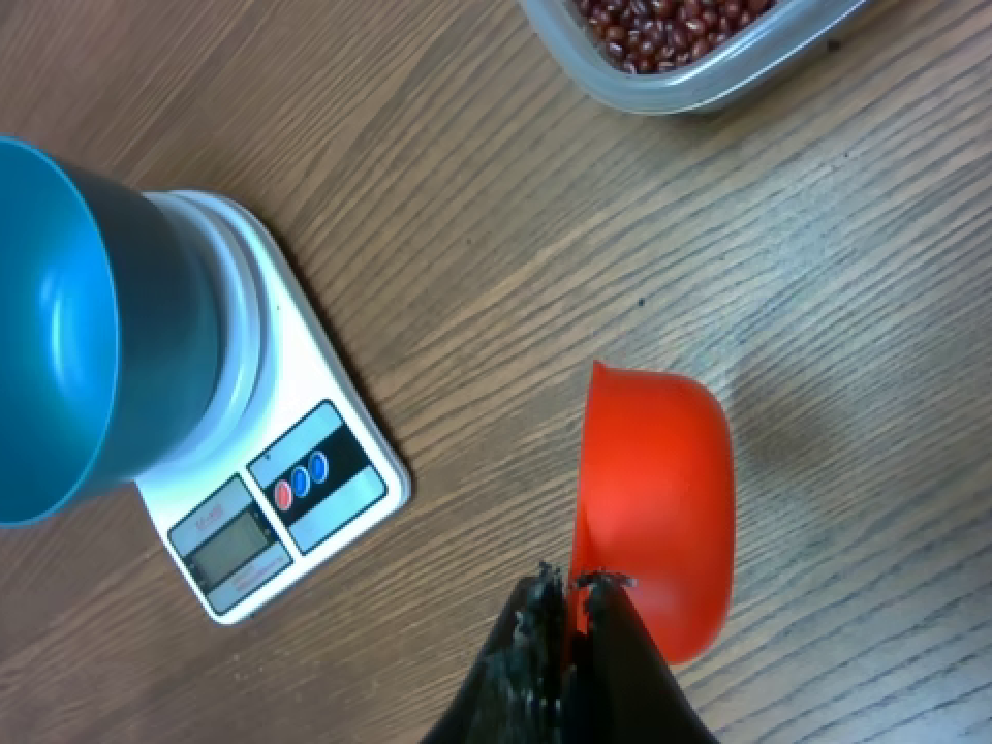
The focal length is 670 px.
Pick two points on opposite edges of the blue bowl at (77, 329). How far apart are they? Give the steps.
Actual size ~ 13.3 cm
Edge pixels: (76, 170), (76, 501)
Apparent size = 501 - 170 = 331 px
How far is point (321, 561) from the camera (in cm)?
34.0
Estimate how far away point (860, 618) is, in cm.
25.8
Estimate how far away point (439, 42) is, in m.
0.323
